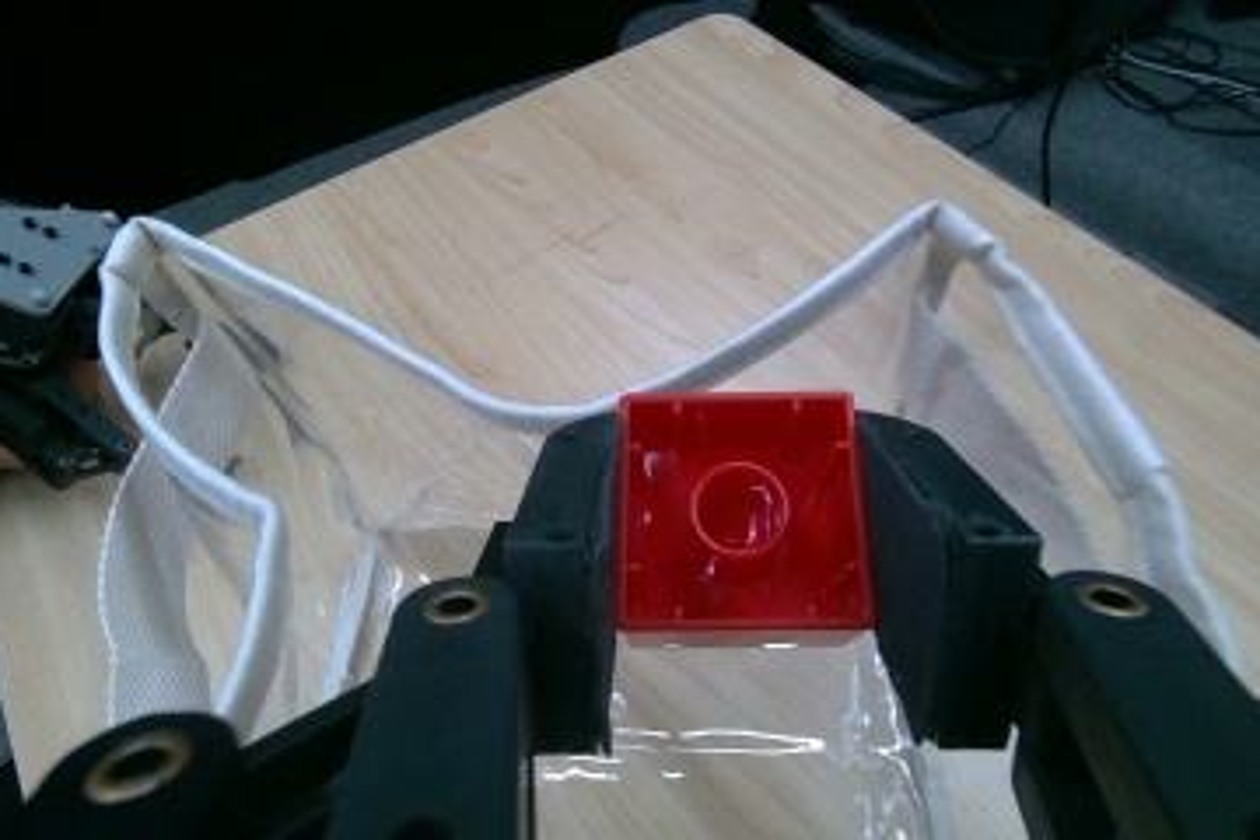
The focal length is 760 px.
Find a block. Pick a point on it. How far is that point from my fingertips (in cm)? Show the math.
Where the fingertips would meet: at (730, 464), depth ≈ 11.2 cm
Block: at (736, 512), depth ≈ 10.3 cm
Ahead = object depth - fingertip depth = 10.3 - 11.2 = -0.9 cm
Right of the fingertips ≈ 0.0 cm
Down from the fingertips ≈ 0.6 cm
Total distance = sqrt(ahead^2 + right^2 + down^2) = sqrt((-0.9)^2 + 0.0^2 + 0.6^2) = 1.1 cm
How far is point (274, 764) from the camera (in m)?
0.059
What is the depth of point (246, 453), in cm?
39.1
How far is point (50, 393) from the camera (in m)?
0.327
